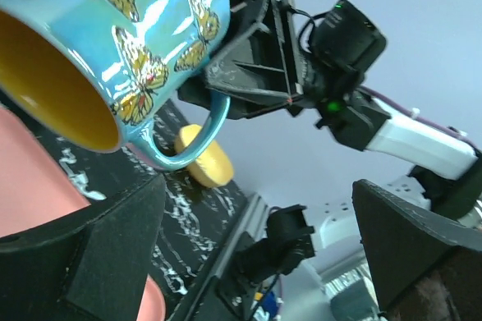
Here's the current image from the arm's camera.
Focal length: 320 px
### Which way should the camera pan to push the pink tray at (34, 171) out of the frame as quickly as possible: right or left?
right

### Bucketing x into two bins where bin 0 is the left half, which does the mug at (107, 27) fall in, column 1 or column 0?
column 0

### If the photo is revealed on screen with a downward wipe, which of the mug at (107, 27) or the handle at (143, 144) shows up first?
the mug

